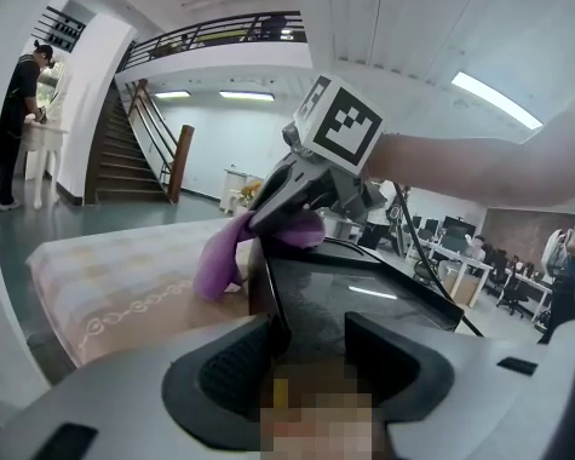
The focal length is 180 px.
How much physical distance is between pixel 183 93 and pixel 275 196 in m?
4.957

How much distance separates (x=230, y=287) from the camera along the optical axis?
0.832 ft

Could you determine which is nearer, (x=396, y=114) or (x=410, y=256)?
(x=396, y=114)

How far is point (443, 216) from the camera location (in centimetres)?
404.9

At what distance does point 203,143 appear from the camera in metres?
3.888

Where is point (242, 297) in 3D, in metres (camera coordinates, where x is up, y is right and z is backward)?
(-0.091, -0.061, -0.240)

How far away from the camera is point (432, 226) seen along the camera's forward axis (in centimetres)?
343.6

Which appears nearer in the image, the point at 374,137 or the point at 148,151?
the point at 374,137

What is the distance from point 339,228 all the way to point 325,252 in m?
2.914

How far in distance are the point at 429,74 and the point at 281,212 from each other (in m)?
2.861

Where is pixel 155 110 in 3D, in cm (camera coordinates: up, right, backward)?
(223.4, -257.5, -275.9)

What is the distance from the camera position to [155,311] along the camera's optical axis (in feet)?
0.546

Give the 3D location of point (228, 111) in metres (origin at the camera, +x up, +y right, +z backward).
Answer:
(2.647, -1.390, -3.656)

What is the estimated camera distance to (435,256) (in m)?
3.192

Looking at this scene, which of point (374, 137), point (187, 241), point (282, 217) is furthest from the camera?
point (187, 241)

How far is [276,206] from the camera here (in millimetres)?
200

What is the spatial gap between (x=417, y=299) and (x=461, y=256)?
3.199 meters

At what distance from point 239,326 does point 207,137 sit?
15.506 ft

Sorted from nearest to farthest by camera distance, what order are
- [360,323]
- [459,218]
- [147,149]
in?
1. [360,323]
2. [147,149]
3. [459,218]

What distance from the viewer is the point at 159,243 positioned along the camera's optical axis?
31.1 centimetres

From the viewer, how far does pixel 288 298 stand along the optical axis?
0.494 feet

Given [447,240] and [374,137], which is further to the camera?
[447,240]

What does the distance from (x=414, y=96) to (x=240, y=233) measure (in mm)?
3119
